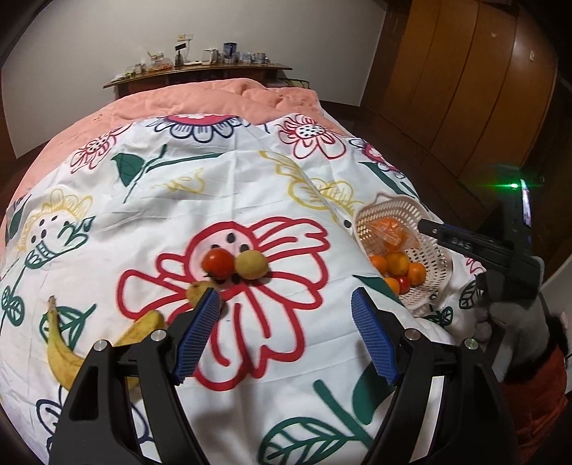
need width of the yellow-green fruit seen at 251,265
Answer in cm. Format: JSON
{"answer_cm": 2.9}
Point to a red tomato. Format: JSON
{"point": [218, 263]}
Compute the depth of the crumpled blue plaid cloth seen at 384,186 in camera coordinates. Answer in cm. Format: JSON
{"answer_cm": null}
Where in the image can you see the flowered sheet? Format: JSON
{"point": [250, 172]}
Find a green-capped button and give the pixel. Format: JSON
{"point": null}
